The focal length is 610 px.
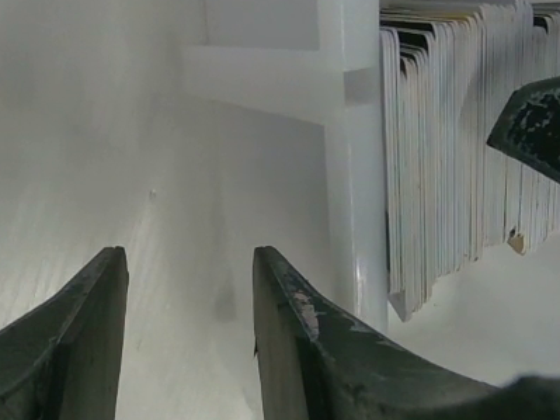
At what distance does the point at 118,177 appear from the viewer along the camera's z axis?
175 mm

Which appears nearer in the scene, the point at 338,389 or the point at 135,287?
the point at 338,389

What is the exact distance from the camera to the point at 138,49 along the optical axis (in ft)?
0.551

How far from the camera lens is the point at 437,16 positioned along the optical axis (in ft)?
0.428

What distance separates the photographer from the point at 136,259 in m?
0.184

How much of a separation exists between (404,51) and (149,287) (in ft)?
0.361

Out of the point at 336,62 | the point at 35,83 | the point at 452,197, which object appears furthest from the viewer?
the point at 35,83

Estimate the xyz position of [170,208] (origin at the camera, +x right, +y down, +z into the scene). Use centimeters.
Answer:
(-3.4, 0.0, 18.6)

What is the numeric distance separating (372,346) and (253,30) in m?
0.093

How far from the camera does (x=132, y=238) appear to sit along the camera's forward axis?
182 mm

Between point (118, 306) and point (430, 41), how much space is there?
0.082 m

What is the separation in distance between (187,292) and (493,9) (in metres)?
0.121

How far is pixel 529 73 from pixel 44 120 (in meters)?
0.120

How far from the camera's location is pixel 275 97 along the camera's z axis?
0.131 metres

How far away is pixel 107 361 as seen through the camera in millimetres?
111

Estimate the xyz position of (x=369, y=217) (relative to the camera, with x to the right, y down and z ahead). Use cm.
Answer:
(1.7, 0.1, 12.4)

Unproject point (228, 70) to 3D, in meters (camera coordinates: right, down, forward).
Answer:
(-0.013, -0.035, 0.152)

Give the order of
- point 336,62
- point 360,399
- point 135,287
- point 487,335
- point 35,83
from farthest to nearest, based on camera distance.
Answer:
point 487,335 > point 135,287 > point 35,83 > point 336,62 > point 360,399

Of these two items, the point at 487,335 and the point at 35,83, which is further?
the point at 487,335

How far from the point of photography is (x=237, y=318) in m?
0.210

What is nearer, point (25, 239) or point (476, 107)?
point (476, 107)

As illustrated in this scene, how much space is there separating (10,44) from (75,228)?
0.055 metres

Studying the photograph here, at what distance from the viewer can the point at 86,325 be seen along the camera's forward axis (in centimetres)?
9.1
